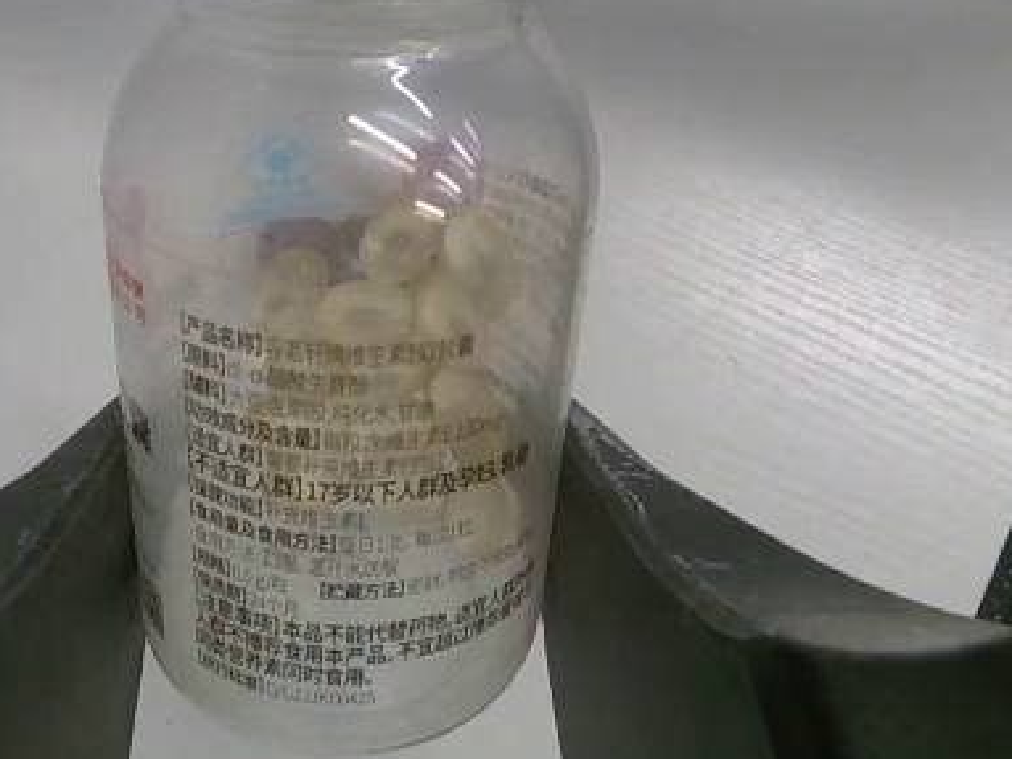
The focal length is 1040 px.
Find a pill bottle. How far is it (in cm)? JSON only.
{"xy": [352, 175], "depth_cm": 9.0}
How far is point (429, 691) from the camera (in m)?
0.113
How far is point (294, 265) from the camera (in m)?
0.093
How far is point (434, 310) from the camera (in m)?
0.094
